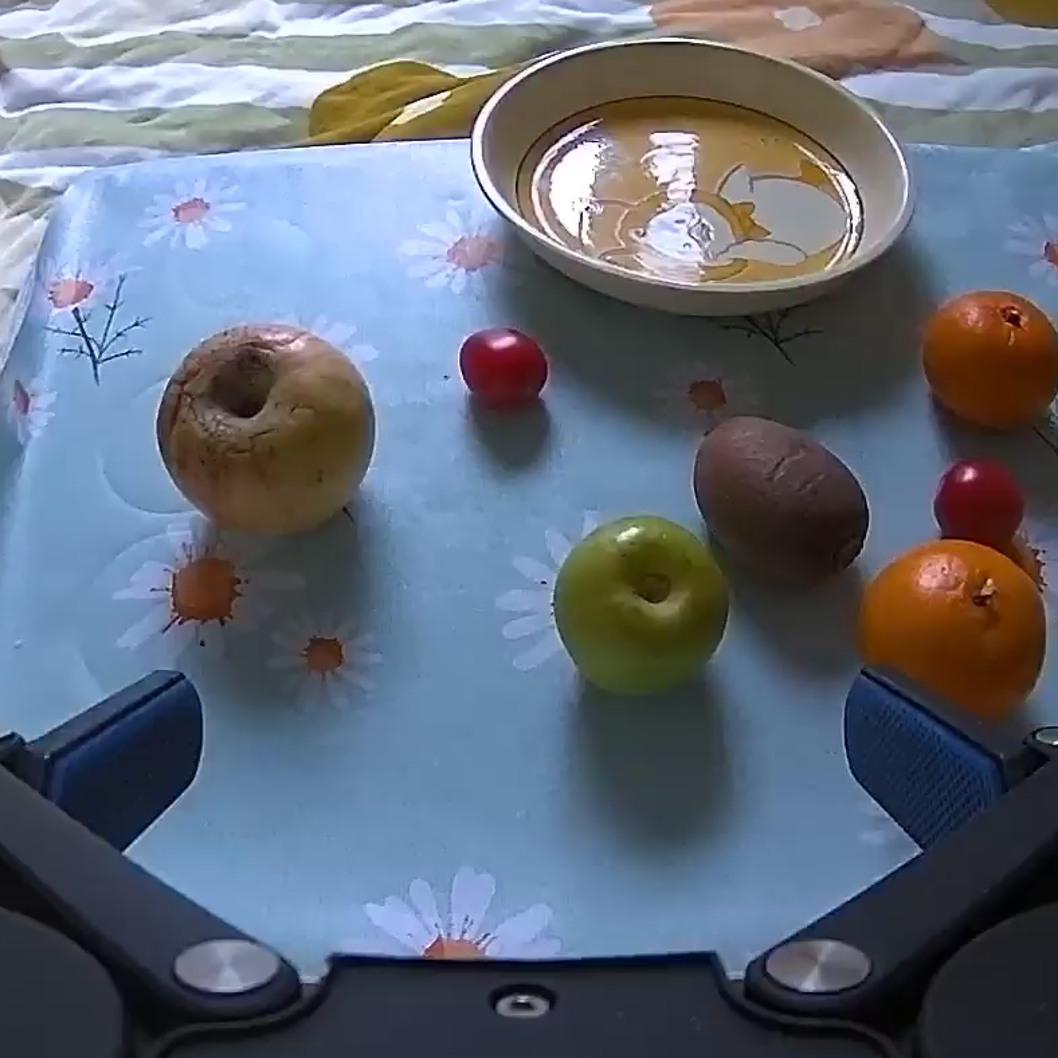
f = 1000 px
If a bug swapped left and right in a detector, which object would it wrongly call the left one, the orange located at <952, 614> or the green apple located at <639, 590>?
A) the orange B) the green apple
A)
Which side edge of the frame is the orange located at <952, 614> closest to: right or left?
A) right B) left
A)
